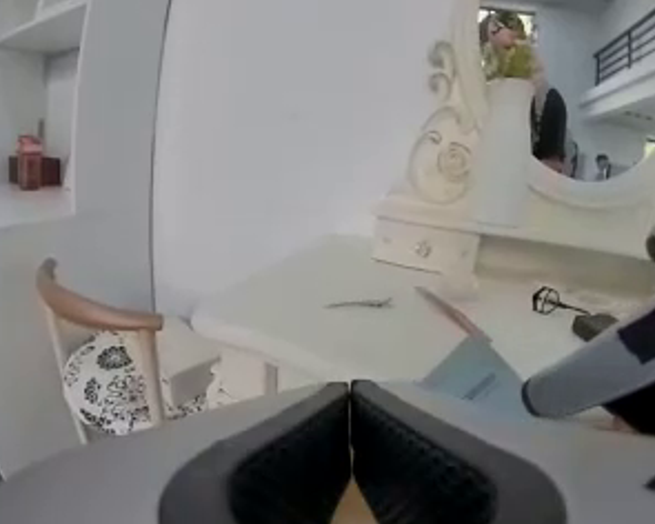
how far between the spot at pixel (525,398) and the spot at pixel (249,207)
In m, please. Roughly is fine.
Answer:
Looks like 0.75 metres.
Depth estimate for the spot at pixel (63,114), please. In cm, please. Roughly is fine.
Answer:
97 centimetres or so.
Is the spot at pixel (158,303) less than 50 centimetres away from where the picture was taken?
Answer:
No.
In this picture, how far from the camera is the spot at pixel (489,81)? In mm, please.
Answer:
I'd say 475 millimetres.
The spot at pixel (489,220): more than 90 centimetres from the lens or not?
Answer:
No.
